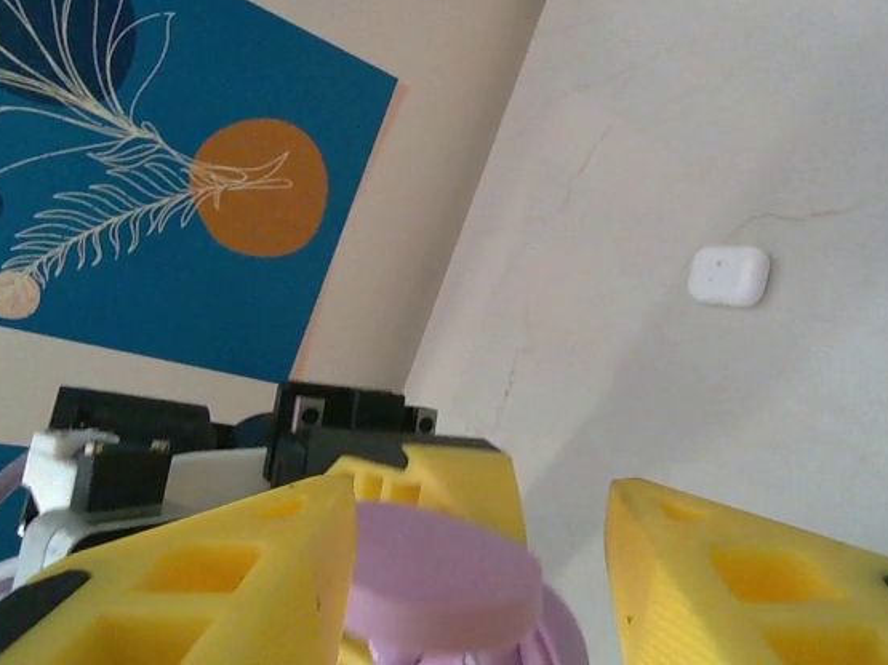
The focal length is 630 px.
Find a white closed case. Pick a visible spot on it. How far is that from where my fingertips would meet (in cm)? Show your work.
Where the fingertips would meet: pixel (481, 506), depth: about 9.4 cm
White closed case: pixel (730, 277), depth: about 44.9 cm
Ahead = object depth - fingertip depth = 44.9 - 9.4 = 35.5 cm
Right of the fingertips: about 18.5 cm
Down from the fingertips: about -3.5 cm
Distance = sqrt(ahead^2 + right^2 + down^2) = sqrt(35.5^2 + 18.5^2 + (-3.5)^2) = 40.2 cm
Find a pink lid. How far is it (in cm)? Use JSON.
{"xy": [445, 577], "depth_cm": 11.2}
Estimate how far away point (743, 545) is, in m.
0.069
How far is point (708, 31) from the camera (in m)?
0.564
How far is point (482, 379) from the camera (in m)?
0.682
